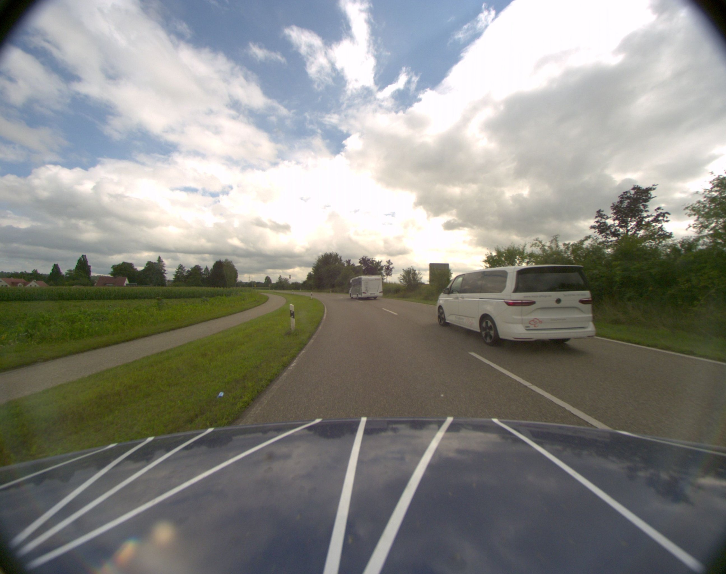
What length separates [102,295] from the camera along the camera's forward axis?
149 feet

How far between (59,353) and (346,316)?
10.4 meters

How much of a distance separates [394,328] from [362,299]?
20.6 meters

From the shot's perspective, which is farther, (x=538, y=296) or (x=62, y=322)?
(x=62, y=322)

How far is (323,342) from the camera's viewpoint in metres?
7.82

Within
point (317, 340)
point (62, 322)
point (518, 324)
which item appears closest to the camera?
point (518, 324)

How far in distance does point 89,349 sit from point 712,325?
1700 cm

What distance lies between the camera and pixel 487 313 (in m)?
6.00

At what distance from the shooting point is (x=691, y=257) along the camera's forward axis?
24.1 ft

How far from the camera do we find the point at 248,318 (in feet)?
50.7

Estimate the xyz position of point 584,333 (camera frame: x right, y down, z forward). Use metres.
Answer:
(3.47, 0.68, 4.02)

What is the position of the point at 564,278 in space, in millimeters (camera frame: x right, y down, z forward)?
(3270, -180, 4163)

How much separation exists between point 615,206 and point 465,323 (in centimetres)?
1619

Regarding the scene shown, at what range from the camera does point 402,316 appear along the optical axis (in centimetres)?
1334

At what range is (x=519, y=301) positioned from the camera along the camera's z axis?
190 inches

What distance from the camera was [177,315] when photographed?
14.2m

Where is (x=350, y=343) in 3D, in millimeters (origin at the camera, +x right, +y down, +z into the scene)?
(-409, 1605, 7698)

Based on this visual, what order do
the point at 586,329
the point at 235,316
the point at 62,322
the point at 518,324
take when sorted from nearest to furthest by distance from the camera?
the point at 586,329, the point at 518,324, the point at 62,322, the point at 235,316

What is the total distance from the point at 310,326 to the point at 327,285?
61.3 metres

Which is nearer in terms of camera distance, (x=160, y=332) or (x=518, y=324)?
(x=518, y=324)

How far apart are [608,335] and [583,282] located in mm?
907

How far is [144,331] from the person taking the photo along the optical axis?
425 inches
